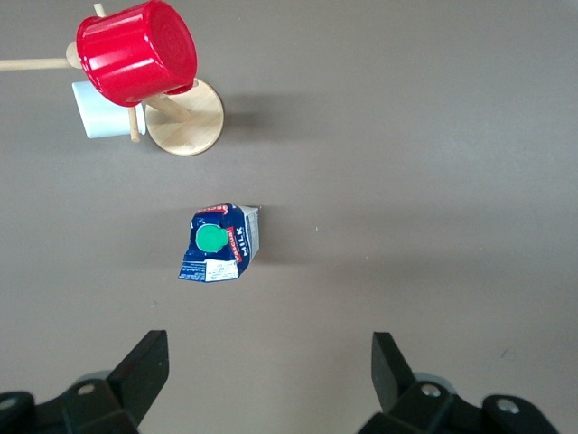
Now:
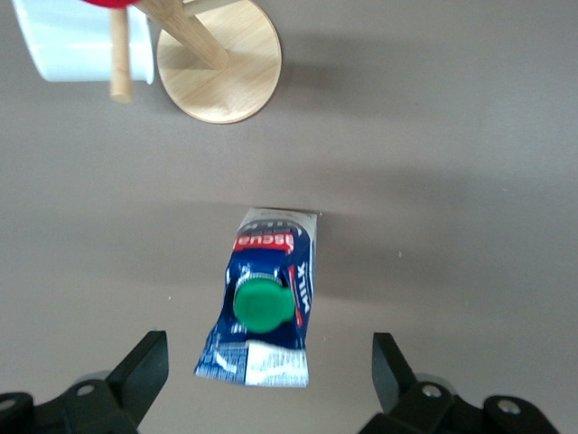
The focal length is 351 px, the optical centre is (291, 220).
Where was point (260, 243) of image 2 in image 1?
[209, 210]
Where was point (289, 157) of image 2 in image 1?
[235, 172]
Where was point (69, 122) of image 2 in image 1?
[90, 164]
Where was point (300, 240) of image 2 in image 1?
[234, 210]
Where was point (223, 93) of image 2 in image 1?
[188, 136]
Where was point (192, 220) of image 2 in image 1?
[176, 221]
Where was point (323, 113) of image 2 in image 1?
[254, 142]
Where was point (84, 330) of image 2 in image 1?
[105, 310]
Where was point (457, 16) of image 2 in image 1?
[327, 76]
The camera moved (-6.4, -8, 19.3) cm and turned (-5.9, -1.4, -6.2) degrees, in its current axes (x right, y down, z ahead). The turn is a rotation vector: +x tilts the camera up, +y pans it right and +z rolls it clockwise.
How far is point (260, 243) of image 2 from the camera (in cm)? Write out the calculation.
In image 1: (209, 210)
Lens distortion: small
Without the rotation = (209, 210) rotated by (5.9, 1.4, 6.2) degrees = (221, 165)
Disparity in y = 165 - 243 = -78 px
Pixels from centre = 165 - 220 = -55 px
Depth = (focal length * move down - pixels from centre * move ahead) / disparity = (351 * (-8) - (-55) * 19.3) / (-78) = (-2808 - (-1061.5)) / (-78) = -1746.5 / (-78) = 22.4 cm
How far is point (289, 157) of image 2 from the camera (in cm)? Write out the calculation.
In image 1: (235, 172)
Lens distortion: small
Without the rotation = (235, 172) rotated by (5.9, 1.4, 6.2) degrees = (250, 129)
Disparity in x = 250 - 289 = -39 px
Pixels from centre = 250 - 291 = -41 px
Depth = (focal length * move right - pixels from centre * move ahead) / disparity = (351 * (-6.4) - (-41) * 19.3) / (-39) = (-2246.4 - (-791.3)) / (-39) = -1455.1 / (-39) = 37.3 cm
